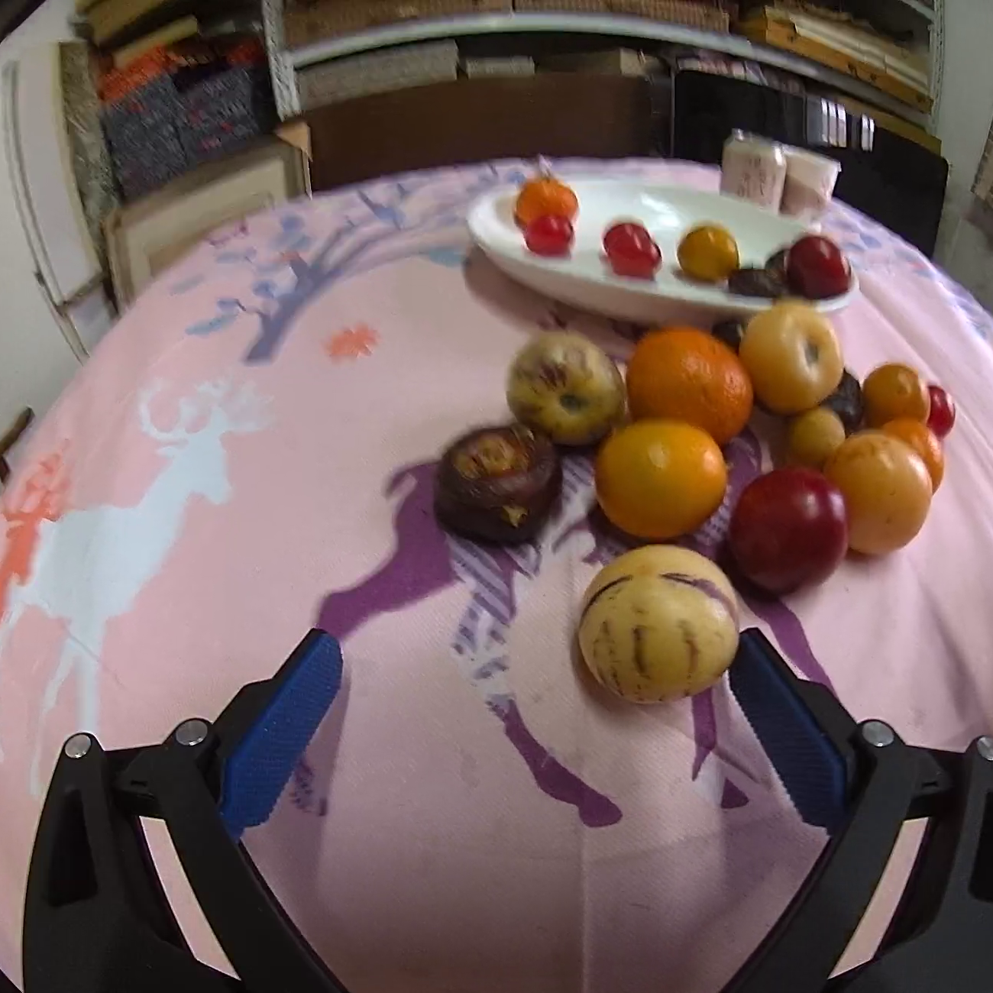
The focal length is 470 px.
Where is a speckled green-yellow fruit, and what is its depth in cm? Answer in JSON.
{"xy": [566, 386], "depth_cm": 15.0}
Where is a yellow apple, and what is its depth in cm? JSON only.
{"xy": [791, 355], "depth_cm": 14.3}
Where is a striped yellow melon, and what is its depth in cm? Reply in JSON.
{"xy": [657, 621], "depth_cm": 9.6}
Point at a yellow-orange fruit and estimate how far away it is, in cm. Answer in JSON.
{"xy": [879, 490], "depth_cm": 12.0}
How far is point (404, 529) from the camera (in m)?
0.154
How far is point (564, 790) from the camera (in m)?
0.103
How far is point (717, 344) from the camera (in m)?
0.151
